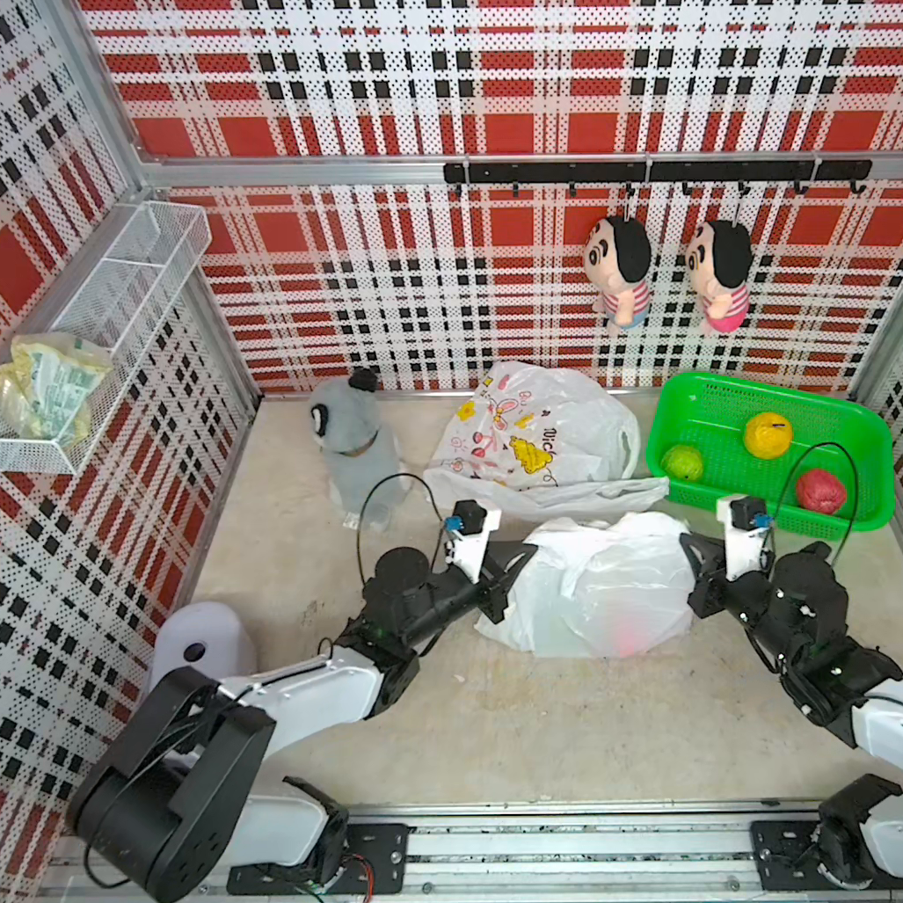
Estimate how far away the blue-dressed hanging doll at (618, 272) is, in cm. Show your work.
Actual size ≈ 16.0 cm
Opposite edges: (618, 217), (618, 328)
Size in the image = 328 - 217 = 111 px
Focal length ≈ 640 px
Depth = focal length × actual size / size in the image = 640 × 16.0 / 111 = 92.3 cm
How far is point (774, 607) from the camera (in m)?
0.64
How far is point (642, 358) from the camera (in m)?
1.25
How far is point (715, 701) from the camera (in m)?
0.87
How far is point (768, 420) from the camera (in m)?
1.09
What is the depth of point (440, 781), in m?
0.81
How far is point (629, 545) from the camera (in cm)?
81.8
